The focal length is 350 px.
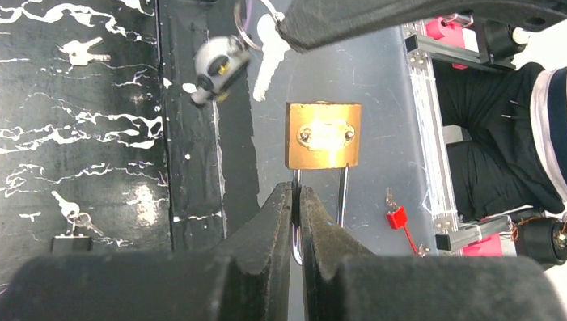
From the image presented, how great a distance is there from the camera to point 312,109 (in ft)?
0.421

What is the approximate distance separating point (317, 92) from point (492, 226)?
0.525 m

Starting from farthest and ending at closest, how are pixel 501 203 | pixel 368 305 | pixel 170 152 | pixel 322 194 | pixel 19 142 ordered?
pixel 501 203 > pixel 322 194 > pixel 170 152 > pixel 19 142 > pixel 368 305

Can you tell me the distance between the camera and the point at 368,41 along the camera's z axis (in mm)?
666

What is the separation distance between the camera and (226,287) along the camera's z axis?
0.039 m

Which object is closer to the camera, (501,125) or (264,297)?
(264,297)

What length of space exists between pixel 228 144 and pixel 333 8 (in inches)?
14.34

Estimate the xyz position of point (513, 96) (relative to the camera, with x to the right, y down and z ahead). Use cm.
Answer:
(62.5, -17.4, 91.0)

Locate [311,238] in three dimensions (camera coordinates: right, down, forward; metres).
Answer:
(0.007, 0.020, 0.090)

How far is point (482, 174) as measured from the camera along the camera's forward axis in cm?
89.6

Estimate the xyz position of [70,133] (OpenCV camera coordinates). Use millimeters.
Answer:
(-226, -29, 380)

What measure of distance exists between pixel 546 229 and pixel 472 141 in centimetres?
29.6

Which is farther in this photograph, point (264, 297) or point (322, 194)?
point (322, 194)

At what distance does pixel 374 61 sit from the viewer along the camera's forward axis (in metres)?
0.665

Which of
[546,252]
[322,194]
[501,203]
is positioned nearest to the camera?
[322,194]

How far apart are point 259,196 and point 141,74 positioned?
0.709 feet

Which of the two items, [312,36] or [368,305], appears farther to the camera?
[312,36]

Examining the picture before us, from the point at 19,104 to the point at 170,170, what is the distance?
0.533ft

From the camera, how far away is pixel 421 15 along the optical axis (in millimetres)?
132

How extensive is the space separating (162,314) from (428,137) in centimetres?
76.8

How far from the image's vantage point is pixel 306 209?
0.112 meters

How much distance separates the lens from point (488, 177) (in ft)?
2.928

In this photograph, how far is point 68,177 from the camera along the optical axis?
37.3 cm
